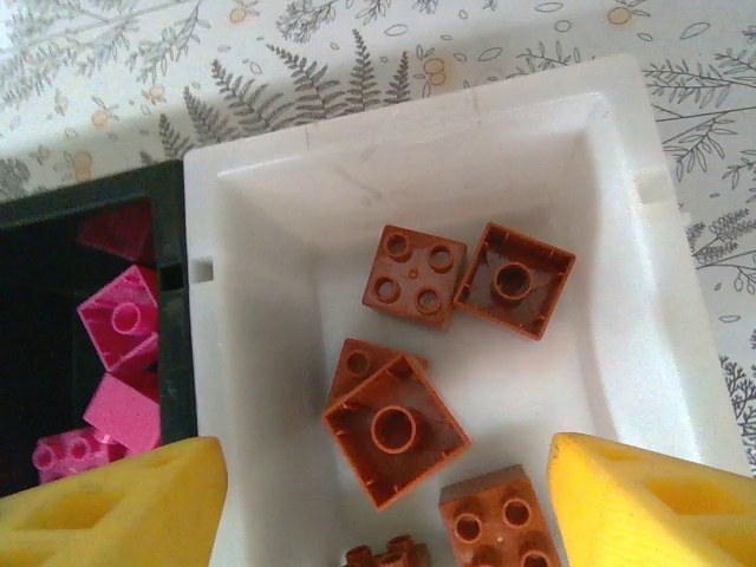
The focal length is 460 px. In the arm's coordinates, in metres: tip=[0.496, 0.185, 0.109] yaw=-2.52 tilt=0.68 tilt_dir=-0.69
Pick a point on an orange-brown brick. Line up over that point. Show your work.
Orange-brown brick: pixel (494, 522)
Where the gripper would land: (424, 428)
Gap right in the image ≈ 0.021 m
Gap up in the image ≈ -0.030 m
Image right, in the arm's axes = (cos(yaw), sin(yaw)) = (cos(-2.52), sin(-2.52)) = (-0.813, -0.582)
Image up, in the arm's axes = (-sin(yaw), cos(yaw)) = (0.582, -0.813)
Move = gap right * image right + gap up * image up = 0.021 * (-0.813, -0.582) + (-0.030) * (0.582, -0.813) = (-0.035, 0.012) m
New position = tip + move = (0.496, 0.185) + (-0.035, 0.012) = (0.461, 0.197) m
Distance to move = sqrt((-0.035)^2 + 0.012^2) = 0.037 m
Lined up before moving (within 0.02 m)? 0.037 >= 0.02, so no
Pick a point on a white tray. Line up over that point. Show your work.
White tray: pixel (549, 154)
Where the gripper would land: (424, 428)
Gap right in the image ≈ 0.042 m
Gap up in the image ≈ 0.079 m
Image right, in the arm's axes = (cos(yaw), sin(yaw)) = (cos(-2.52), sin(-2.52)) = (-0.813, -0.582)
Image up, in the arm's axes = (-sin(yaw), cos(yaw)) = (0.582, -0.813)
Move = gap right * image right + gap up * image up = 0.042 * (-0.813, -0.582) + 0.079 * (0.582, -0.813) = (0.012, -0.089) m
New position = tip + move = (0.496, 0.185) + (0.012, -0.089) = (0.508, 0.096) m
Distance to move = sqrt(0.012^2 + (-0.089)^2) = 0.090 m
Lined up before moving (within 0.02 m)? 0.090 >= 0.02, so no
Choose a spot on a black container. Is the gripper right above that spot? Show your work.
Black container: pixel (51, 366)
Where the gripper would land: (424, 428)
Gap right in the image ≈ -0.164 m
Gap up in the image ≈ 0.024 m
Image right, in the arm's axes = (cos(yaw), sin(yaw)) = (cos(-2.52), sin(-2.52)) = (-0.813, -0.582)
Image up, in the arm's axes = (-sin(yaw), cos(yaw)) = (0.582, -0.813)
Move = gap right * image right + gap up * image up = -0.164 * (-0.813, -0.582) + 0.024 * (0.582, -0.813) = (0.147, 0.076) m
New position = tip + move = (0.496, 0.185) + (0.147, 0.076) = (0.643, 0.261) m
Distance to move = sqrt(0.147^2 + 0.076^2) = 0.165 m
Lined up (within 0.02 m)? 0.165 >= 0.02, so no
